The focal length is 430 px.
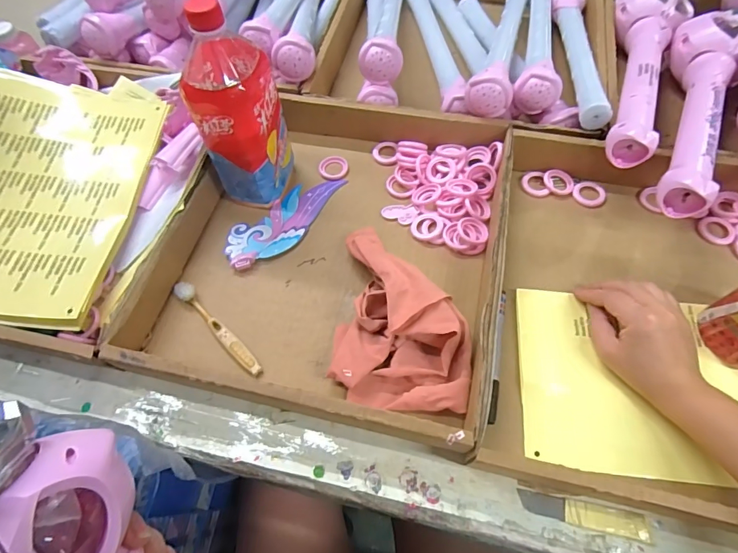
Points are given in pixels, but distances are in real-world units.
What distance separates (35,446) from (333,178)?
414 millimetres

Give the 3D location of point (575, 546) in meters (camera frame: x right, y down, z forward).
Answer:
(0.171, 0.224, 0.358)

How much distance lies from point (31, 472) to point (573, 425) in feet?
1.319

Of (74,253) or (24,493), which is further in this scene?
(74,253)

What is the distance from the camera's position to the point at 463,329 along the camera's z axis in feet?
1.335

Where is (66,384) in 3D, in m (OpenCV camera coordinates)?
(-0.303, 0.109, 0.433)

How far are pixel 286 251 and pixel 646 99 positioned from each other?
44.1 centimetres

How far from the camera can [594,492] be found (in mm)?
326

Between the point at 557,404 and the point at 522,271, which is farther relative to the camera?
the point at 522,271

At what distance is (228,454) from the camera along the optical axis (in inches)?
15.68

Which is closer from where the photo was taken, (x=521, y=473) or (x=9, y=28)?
(x=521, y=473)

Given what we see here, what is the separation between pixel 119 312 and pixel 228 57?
26.1 centimetres

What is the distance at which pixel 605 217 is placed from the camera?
1.656ft

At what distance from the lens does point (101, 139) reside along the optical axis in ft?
1.702

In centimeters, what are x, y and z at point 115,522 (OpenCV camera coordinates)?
(-13.2, 12.8, 22.4)

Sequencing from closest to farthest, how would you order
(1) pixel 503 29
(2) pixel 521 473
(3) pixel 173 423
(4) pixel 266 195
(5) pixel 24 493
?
(5) pixel 24 493 → (2) pixel 521 473 → (3) pixel 173 423 → (4) pixel 266 195 → (1) pixel 503 29

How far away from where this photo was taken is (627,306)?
1.288 ft

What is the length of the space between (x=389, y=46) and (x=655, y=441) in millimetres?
506

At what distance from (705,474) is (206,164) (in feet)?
1.899

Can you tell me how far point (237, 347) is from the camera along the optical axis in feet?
1.427

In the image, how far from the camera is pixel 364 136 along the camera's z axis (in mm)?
573

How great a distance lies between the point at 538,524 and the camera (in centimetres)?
36.5

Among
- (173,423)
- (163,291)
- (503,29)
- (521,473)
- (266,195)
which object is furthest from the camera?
(503,29)
